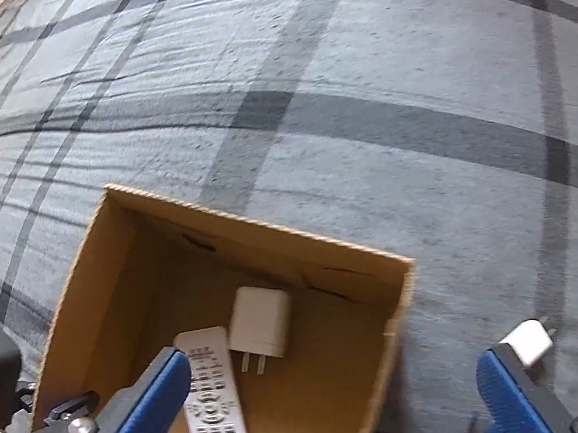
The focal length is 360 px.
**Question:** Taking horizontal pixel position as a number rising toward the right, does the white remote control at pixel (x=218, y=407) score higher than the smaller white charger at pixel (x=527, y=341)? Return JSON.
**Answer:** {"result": "no"}

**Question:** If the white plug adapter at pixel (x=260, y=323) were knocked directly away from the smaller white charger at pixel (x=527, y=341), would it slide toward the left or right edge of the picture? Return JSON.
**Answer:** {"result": "left"}

